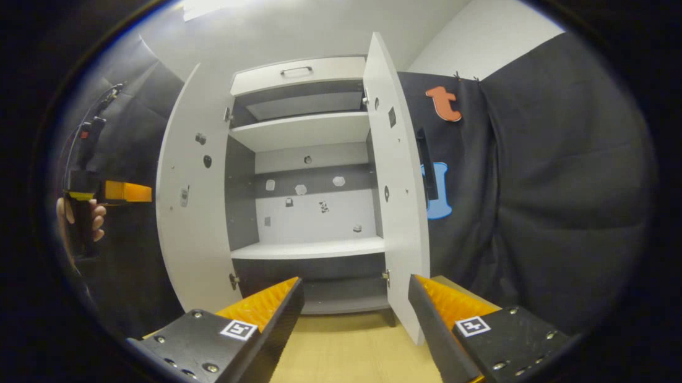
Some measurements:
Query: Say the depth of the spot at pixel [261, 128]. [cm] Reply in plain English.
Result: The distance between the camera and the spot at pixel [261, 128] comes out to 58.0 cm.
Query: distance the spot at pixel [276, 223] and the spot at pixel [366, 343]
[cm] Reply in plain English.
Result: The direct distance between the spot at pixel [276, 223] and the spot at pixel [366, 343] works out to 62.1 cm.
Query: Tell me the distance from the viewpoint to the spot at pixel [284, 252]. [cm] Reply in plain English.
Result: The camera is separated from the spot at pixel [284, 252] by 55.6 cm.
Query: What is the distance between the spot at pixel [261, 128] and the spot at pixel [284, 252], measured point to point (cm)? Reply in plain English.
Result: The spot at pixel [284, 252] lies at a distance from the spot at pixel [261, 128] of about 45.3 cm.
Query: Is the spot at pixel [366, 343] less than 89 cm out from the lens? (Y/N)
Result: Y.
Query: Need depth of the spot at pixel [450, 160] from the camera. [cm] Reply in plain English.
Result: The estimated depth of the spot at pixel [450, 160] from the camera is 92.1 cm.
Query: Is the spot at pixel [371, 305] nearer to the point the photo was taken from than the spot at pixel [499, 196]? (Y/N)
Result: Y.
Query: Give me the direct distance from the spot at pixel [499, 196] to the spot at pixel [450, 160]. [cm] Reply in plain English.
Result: The straight-line distance between the spot at pixel [499, 196] and the spot at pixel [450, 160] is 38.5 cm.
